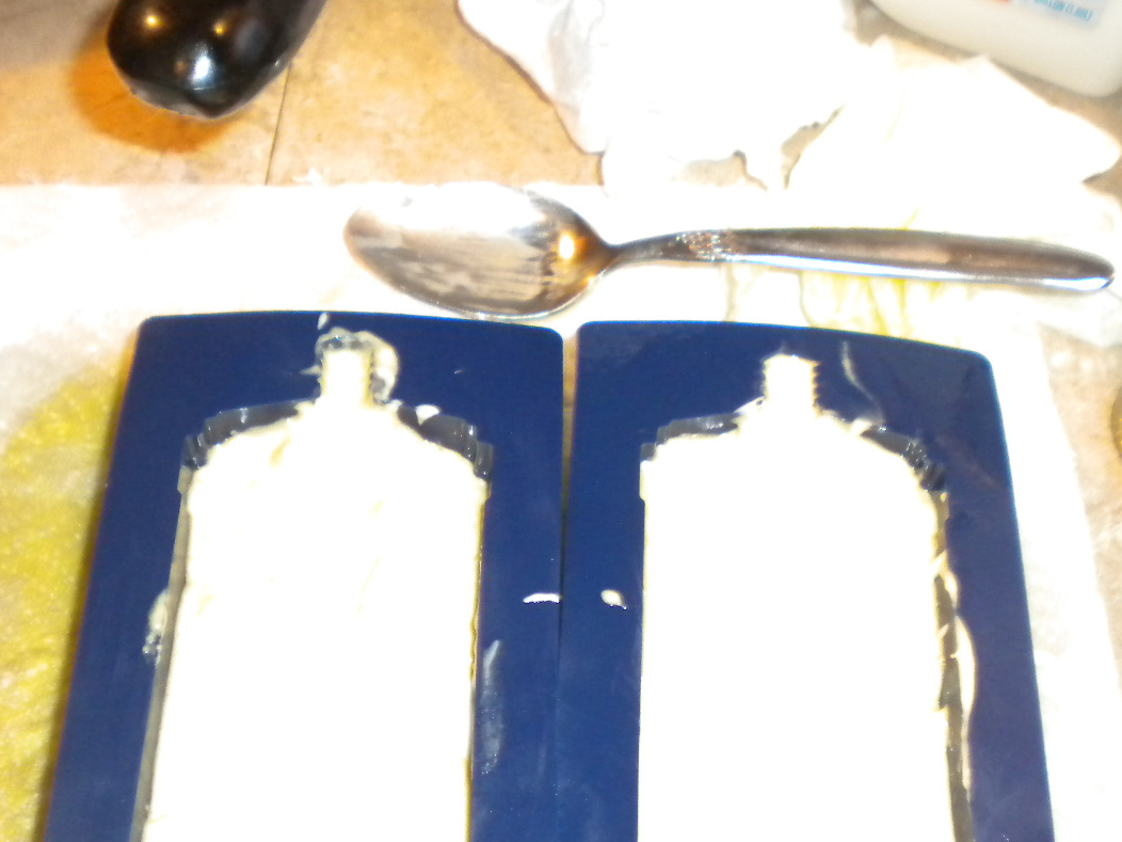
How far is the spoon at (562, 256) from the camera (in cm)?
37.6
